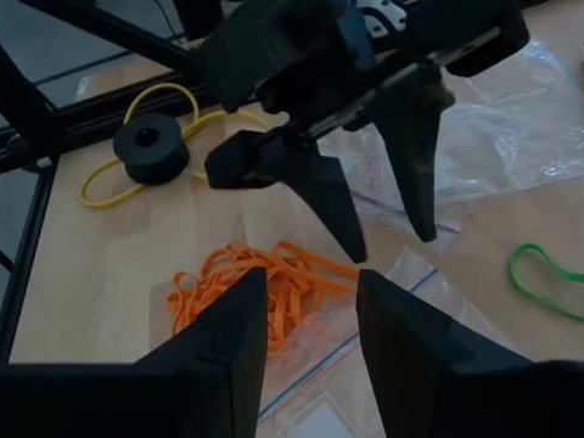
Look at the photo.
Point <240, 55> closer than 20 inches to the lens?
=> yep
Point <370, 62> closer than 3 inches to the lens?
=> nope
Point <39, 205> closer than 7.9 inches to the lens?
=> nope
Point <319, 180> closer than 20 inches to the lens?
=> yep
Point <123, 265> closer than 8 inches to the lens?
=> nope
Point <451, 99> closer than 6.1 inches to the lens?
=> nope
